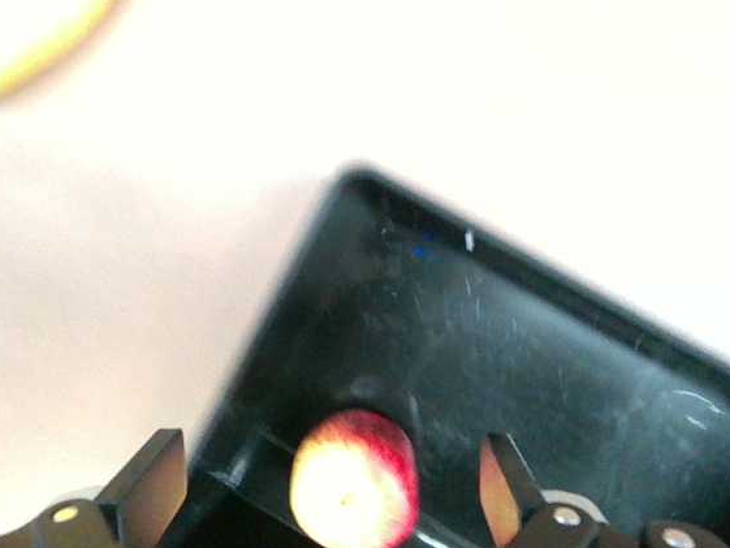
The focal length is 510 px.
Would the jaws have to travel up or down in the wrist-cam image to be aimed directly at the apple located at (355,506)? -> down
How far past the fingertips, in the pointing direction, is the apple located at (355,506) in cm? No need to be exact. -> 9cm
